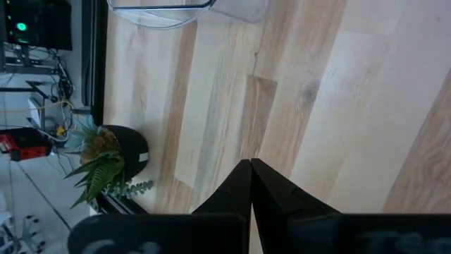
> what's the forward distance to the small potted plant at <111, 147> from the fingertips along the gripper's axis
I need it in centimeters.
20.8 centimetres.
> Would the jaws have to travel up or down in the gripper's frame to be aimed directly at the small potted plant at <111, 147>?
Down.
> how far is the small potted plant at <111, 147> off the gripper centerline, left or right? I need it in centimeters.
Left 18.2 centimetres.
